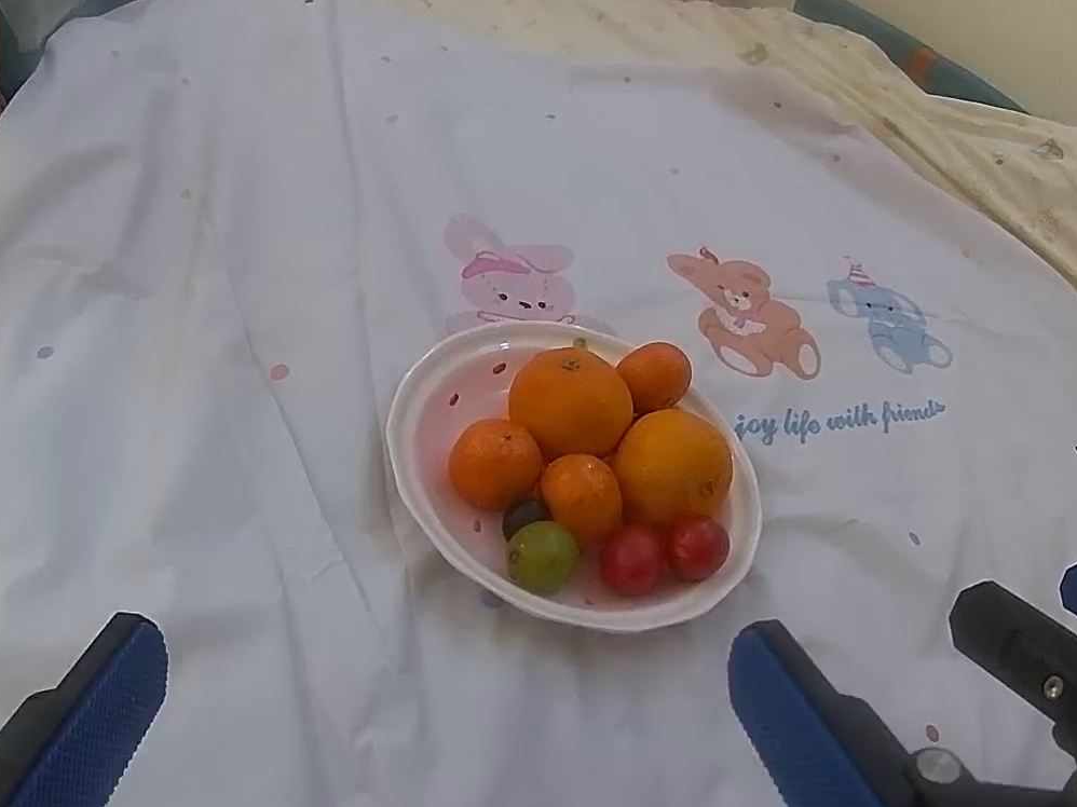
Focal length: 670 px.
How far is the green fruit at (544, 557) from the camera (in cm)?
30.5
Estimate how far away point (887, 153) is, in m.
0.681
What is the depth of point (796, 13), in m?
1.188
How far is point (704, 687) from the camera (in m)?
0.272
